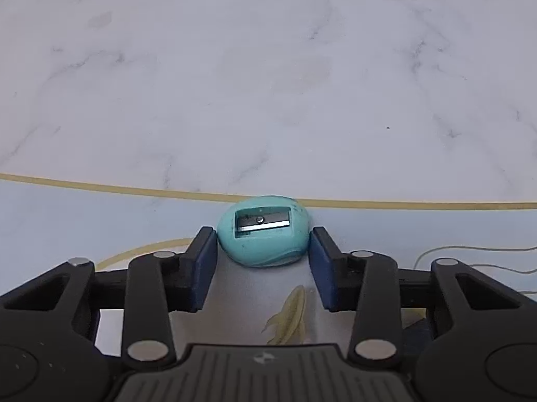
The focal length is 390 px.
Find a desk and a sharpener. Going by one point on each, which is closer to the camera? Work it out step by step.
Desk: at (266, 58), depth ≈ 22.1 cm
Sharpener: at (264, 238), depth ≈ 15.0 cm
Compare the depths: 15.0 < 22.1
Answer: sharpener
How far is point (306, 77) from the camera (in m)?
0.211
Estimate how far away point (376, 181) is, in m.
0.177
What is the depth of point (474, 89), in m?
0.199
